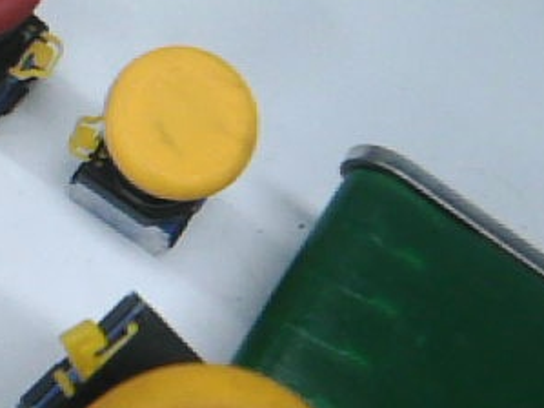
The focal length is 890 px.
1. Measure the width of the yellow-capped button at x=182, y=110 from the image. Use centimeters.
3.7 centimeters
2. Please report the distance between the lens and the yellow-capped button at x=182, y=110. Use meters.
0.218 meters
